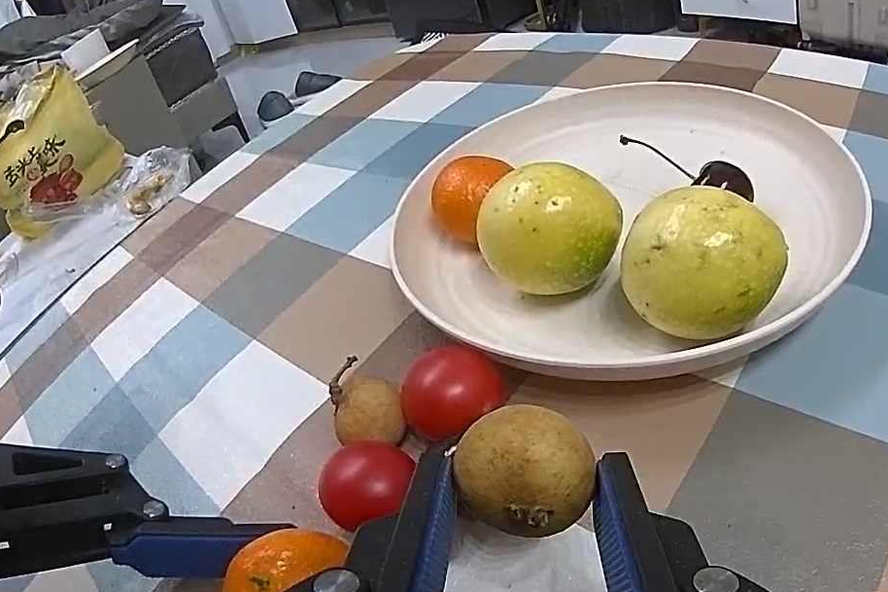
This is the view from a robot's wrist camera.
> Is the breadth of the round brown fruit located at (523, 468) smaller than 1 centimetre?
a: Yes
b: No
b
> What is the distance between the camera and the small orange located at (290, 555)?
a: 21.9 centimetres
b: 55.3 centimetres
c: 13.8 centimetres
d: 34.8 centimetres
c
